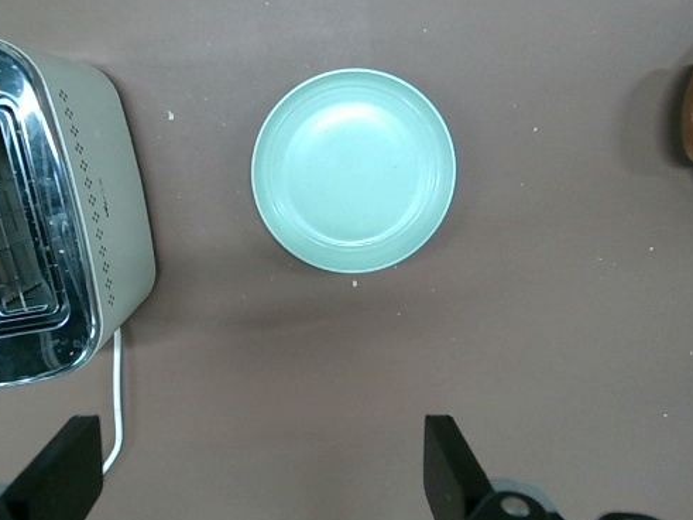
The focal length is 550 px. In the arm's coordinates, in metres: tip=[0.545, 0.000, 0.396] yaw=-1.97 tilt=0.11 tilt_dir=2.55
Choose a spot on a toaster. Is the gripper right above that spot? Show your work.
Toaster: at (23, 132)
Going straight down, the gripper lands at: (297, 205)
Offset right in the image ≈ -0.179 m
Offset up in the image ≈ 0.084 m
Image right, in the arm's axes = (cos(yaw), sin(yaw)) = (cos(-1.97), sin(-1.97)) = (-0.389, -0.921)
Image up, in the arm's axes = (-sin(yaw), cos(yaw)) = (0.921, -0.389)
Move = offset right × image right + offset up × image up = -0.179 × (-0.389, -0.921) + 0.084 × (0.921, -0.389) = (0.147, 0.132) m
New position = tip + move = (0.545, 0.000) + (0.147, 0.132) = (0.692, 0.132) m
Distance to move = √(0.147² + 0.132²) = 0.198 m
Lined up (within 0.02 m)? 0.198 ≥ 0.02, so no
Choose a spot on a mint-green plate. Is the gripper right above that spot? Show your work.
Mint-green plate: at (353, 164)
Going straight down, the gripper lands at: (297, 205)
Offset right in the image ≈ 0.057 m
Offset up in the image ≈ 0.040 m
Image right, in the arm's axes = (cos(yaw), sin(yaw)) = (cos(-1.97), sin(-1.97)) = (-0.389, -0.921)
Image up, in the arm's axes = (-sin(yaw), cos(yaw)) = (0.921, -0.389)
Move = offset right × image right + offset up × image up = 0.057 × (-0.389, -0.921) + 0.040 × (0.921, -0.389) = (0.015, -0.068) m
New position = tip + move = (0.545, 0.000) + (0.015, -0.068) = (0.560, -0.068) m
Distance to move = √(0.015² + (-0.068)²) = 0.070 m
Lined up (within 0.02 m)? 0.070 ≥ 0.02, so no
